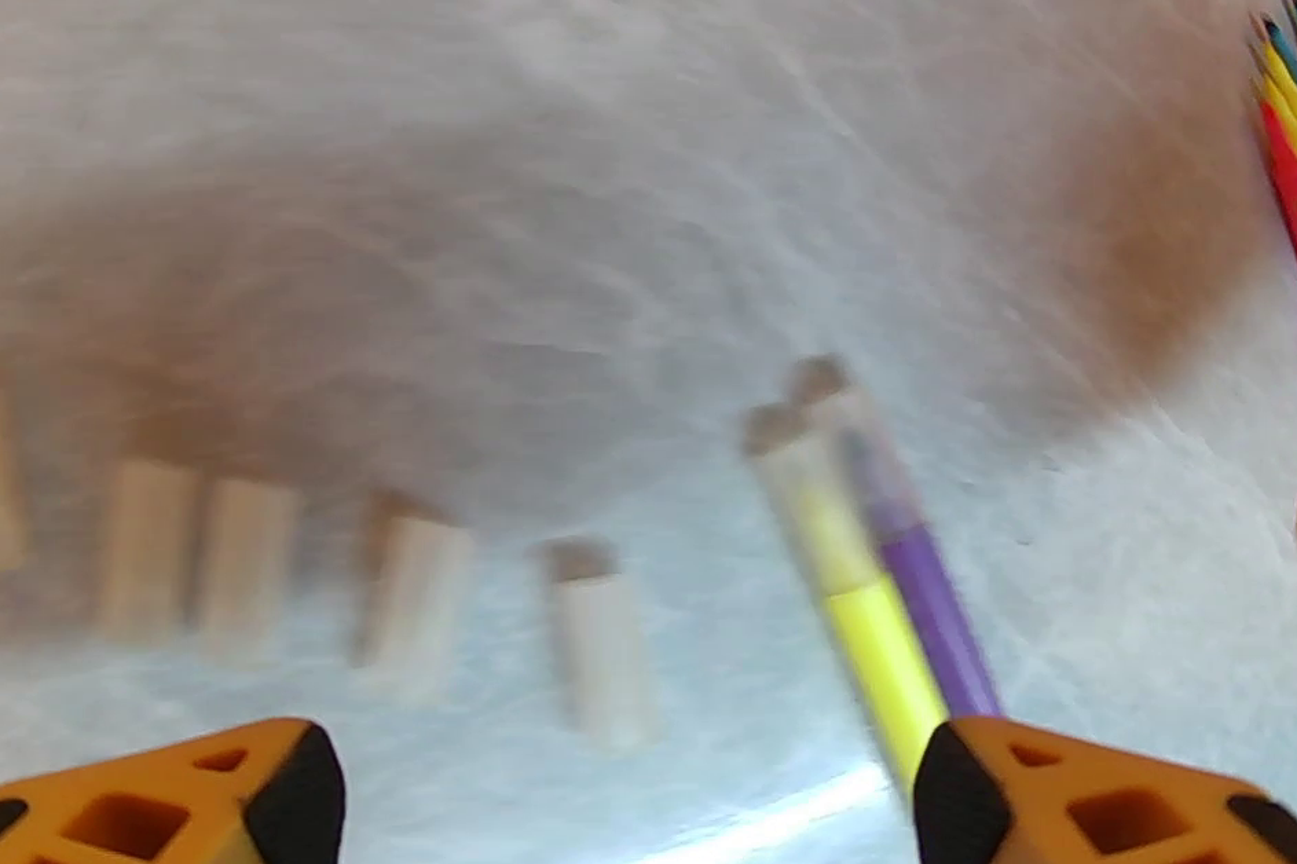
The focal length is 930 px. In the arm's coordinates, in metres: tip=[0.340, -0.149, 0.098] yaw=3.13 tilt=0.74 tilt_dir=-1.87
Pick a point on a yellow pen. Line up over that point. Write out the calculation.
Yellow pen: pixel (791, 457)
Going straight down, the gripper lands at: (447, 625)
Offset right in the picture ≈ 0.074 m
Offset up in the picture ≈ 0.034 m
Picture right, in the arm's axes = (cos(yaw), sin(yaw)) = (cos(3.13), sin(3.13)) = (-1.000, 0.012)
Picture up, in the arm's axes = (-sin(yaw), cos(yaw)) = (-0.012, -1.000)
Move = offset right × picture right + offset up × picture up = 0.074 × (-1.000, 0.012) + 0.034 × (-0.012, -1.000) = (-0.074, -0.033) m
Target = tip + move = (0.340, -0.149) + (-0.074, -0.033) = (0.266, -0.182) m
Length of the move = √((-0.074)² + (-0.033)²) = 0.081 m
Already lined up (within 0.02 m)? 0.081 ≥ 0.02, so no
